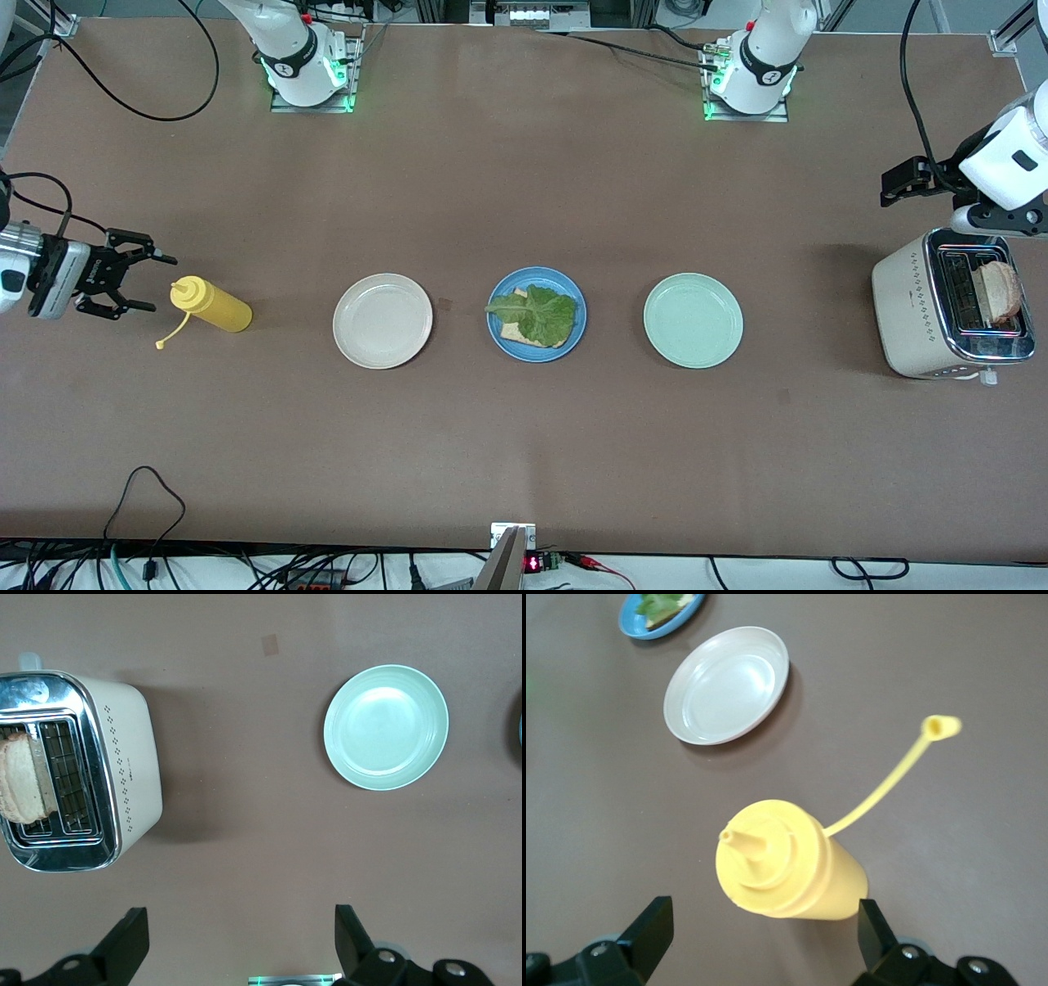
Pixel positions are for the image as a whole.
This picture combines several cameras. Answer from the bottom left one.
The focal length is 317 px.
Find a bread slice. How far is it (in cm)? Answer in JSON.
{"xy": [20, 779], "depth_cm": 34.9}
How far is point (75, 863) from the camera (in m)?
0.403
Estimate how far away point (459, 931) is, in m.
0.619
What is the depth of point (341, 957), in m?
0.135
